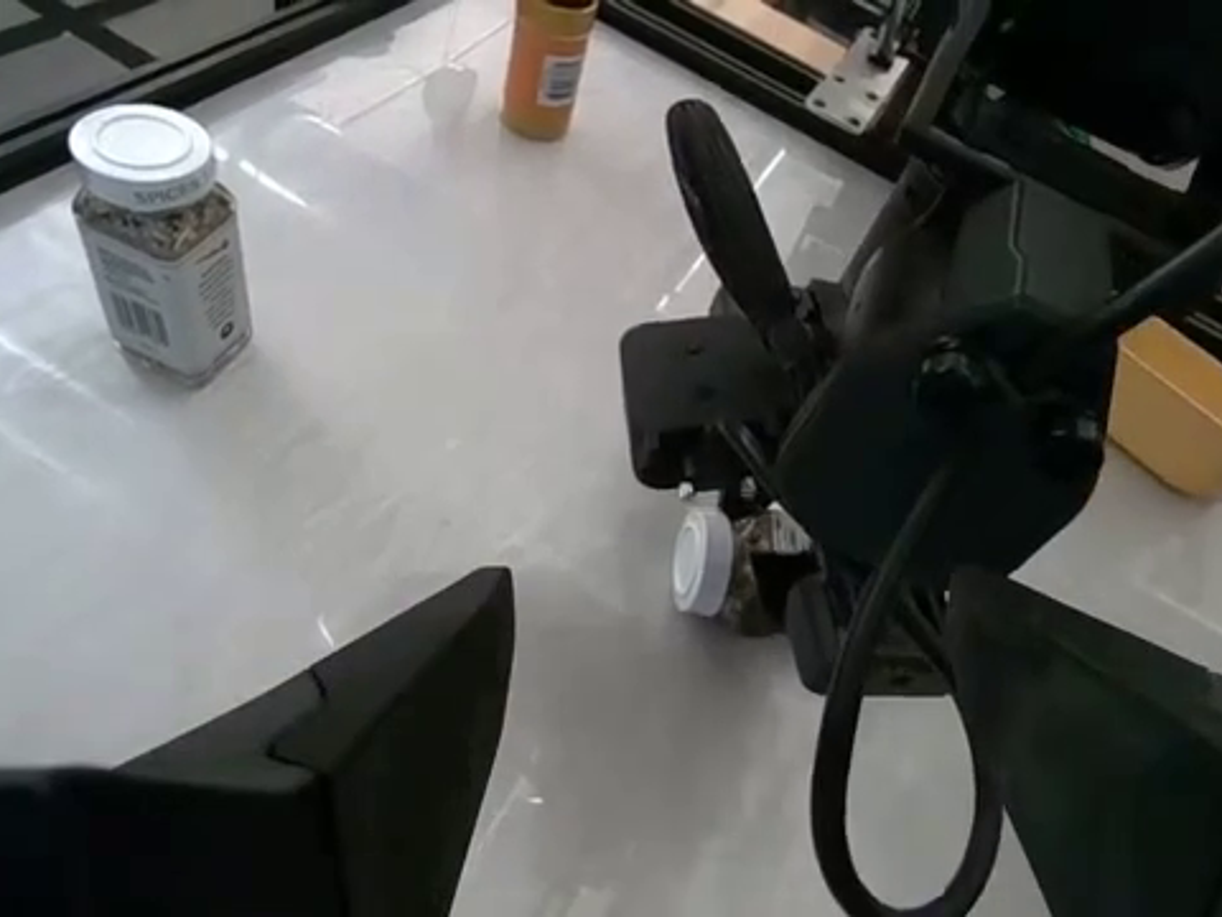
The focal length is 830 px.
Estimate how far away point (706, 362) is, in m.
0.260
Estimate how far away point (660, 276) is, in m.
0.499
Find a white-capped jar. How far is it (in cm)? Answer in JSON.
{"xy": [154, 205], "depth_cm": 29.0}
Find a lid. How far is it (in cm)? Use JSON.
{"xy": [141, 151], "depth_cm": 28.9}
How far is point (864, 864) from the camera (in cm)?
32.5
